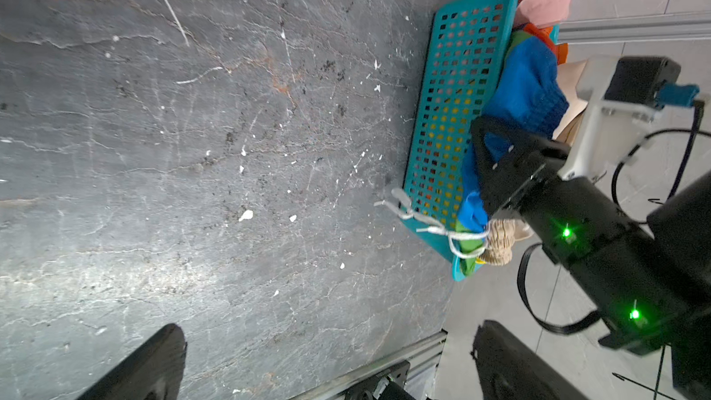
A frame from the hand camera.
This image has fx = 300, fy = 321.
Input: Determine if the end effector, advanced 33 centimetres along its pointing direction, would still be short of the rainbow-striped shorts at x=525, y=89.
Output: no
Input: The gripper needs to line up with the rainbow-striped shorts at x=525, y=89; what side-to-side move does that take? Tell me briefly.
Output: I'd say 18.7 centimetres right.
Input: vertical offset, wrist-cam image, gripper line to the rainbow-striped shorts at x=525, y=89
Tell me briefly.
Output: A correction of 2.8 centimetres up.
